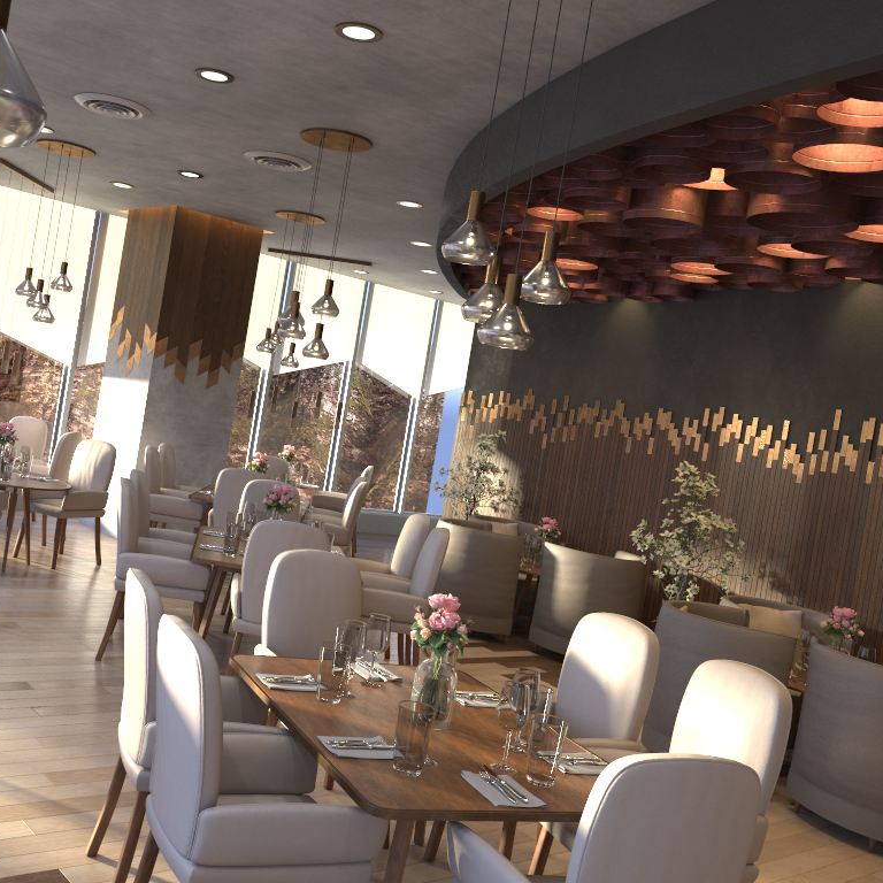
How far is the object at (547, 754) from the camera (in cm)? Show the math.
Edges: (551, 715), (537, 785)
Physical size: about 19.9 cm
Size in the image = sqrt((551 - 537)^2 + (785 - 715)^2) = 71 px
Focal length: about 1020 px
Distance = focal length * physical size / size in the image = 1020 * 19.9 / 71 = 285.9 cm
